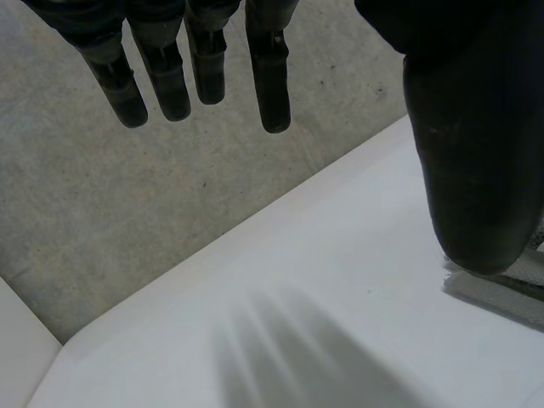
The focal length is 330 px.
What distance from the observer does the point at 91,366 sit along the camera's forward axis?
1.391ft

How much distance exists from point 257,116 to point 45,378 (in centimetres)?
54.0

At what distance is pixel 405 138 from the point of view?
1.899ft

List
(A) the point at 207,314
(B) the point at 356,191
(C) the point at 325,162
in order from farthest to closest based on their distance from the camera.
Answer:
(C) the point at 325,162, (B) the point at 356,191, (A) the point at 207,314

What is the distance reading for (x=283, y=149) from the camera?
0.664 m

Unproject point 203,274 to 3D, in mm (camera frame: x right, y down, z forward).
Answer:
(-106, 103, 510)

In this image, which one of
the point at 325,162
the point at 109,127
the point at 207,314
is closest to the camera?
the point at 207,314

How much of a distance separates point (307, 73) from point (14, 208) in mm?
572

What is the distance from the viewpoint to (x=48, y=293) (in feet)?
1.869

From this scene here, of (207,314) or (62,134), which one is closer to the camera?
(207,314)

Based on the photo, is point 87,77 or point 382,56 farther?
point 382,56

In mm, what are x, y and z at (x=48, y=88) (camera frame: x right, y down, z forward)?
(-362, -190, 532)

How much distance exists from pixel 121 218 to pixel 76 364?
23.8 cm

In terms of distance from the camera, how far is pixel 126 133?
576 mm

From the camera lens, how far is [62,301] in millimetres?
577

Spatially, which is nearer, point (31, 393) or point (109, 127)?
point (31, 393)

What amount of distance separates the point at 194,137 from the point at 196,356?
1.327ft

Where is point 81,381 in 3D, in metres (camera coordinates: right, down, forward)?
(-0.234, 0.213, 0.403)

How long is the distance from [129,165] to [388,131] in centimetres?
50.9

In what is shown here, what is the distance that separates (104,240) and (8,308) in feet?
0.546

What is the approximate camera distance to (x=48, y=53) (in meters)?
0.526

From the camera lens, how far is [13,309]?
514 mm

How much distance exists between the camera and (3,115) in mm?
519
